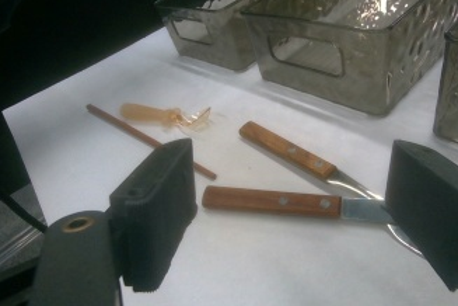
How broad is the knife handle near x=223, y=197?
15 millimetres.
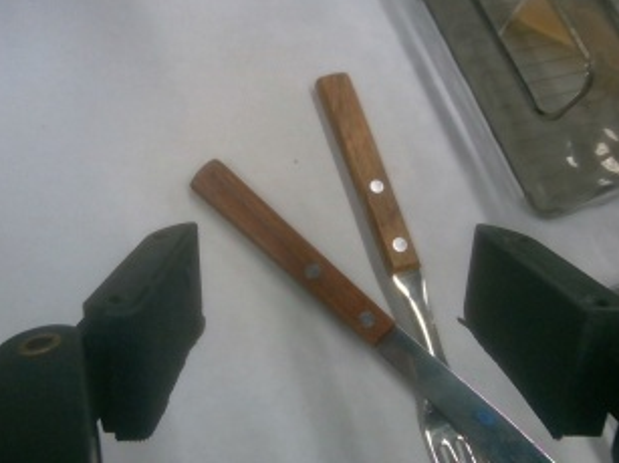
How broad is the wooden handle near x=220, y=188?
13 millimetres.
